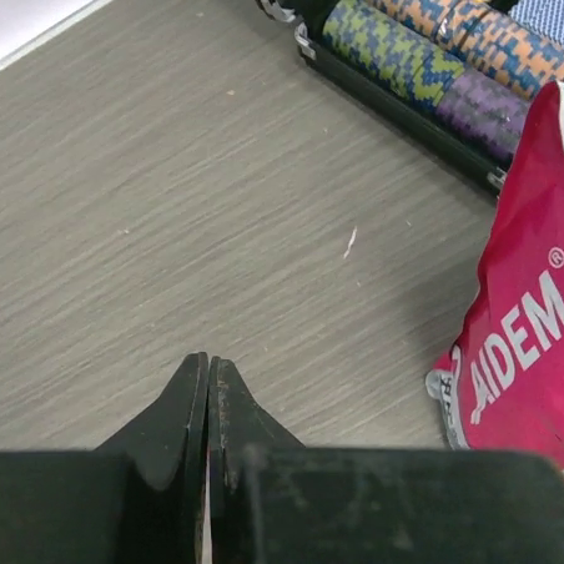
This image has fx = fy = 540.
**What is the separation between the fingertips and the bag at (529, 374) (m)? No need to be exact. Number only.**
0.14

